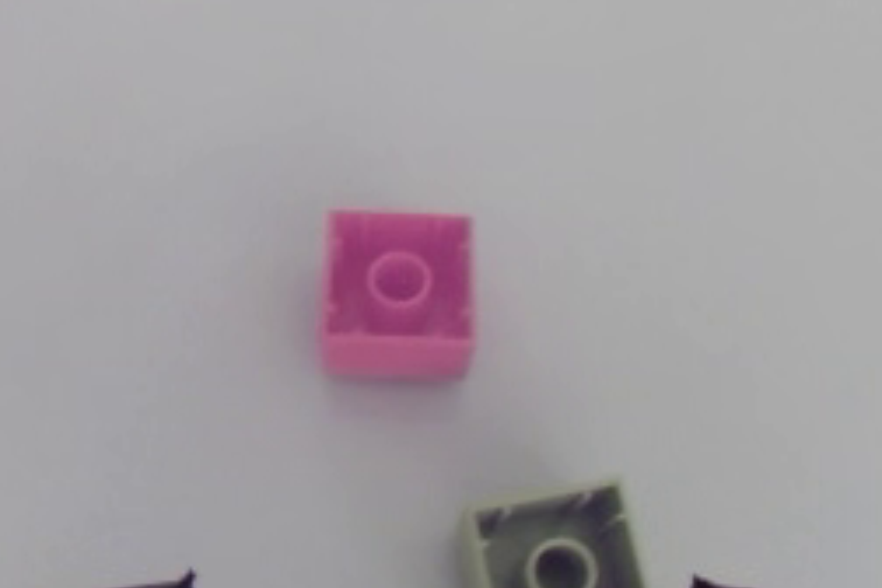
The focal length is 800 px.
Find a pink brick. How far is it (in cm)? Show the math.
Location: (400, 257)
Edges: (395, 215), (395, 376)
Span in pixels = 376 - 215 = 161 px
Real span ≈ 3.5 cm
Depth = focal length · real span / span in pixels = 800 · 3.5 / 161 = 17.4 cm
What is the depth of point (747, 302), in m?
0.196
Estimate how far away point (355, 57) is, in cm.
21.4
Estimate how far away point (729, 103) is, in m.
0.223
